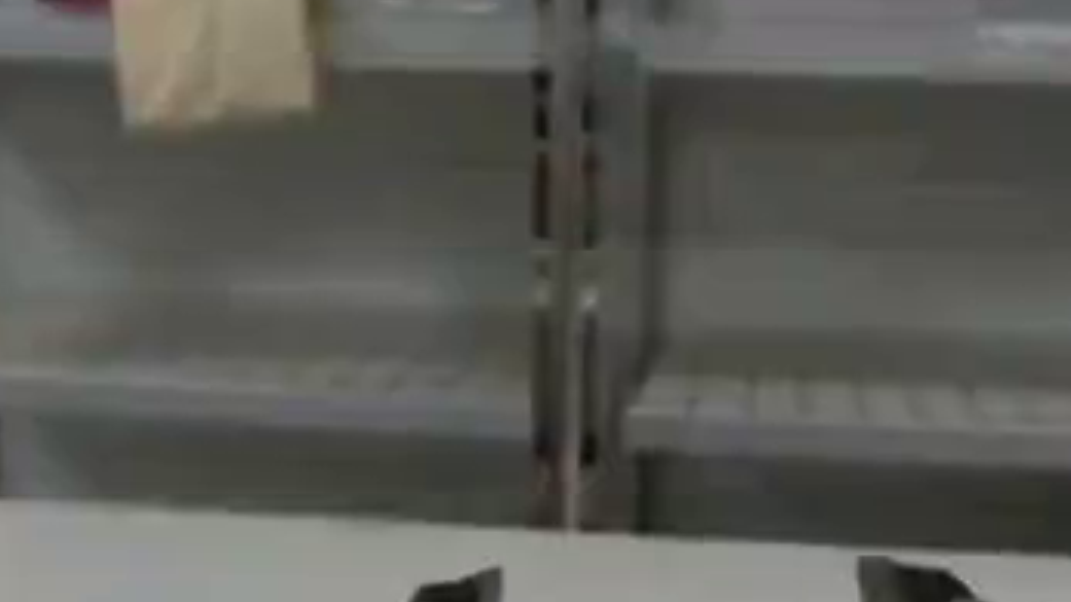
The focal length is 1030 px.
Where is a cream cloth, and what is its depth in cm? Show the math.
Pixel: (211, 16)
Edge pixels: (115, 47), (309, 36)
Size in the image = sqrt((309 - 115)**2 + (47 - 36)**2) = 194 px
Real size ~ 19.6 cm
Depth = focal length * real size / size in the image = 1030 * 19.6 / 194 = 104.1 cm
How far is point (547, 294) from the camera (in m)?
0.910
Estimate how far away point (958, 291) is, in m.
1.343
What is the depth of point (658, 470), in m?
1.420
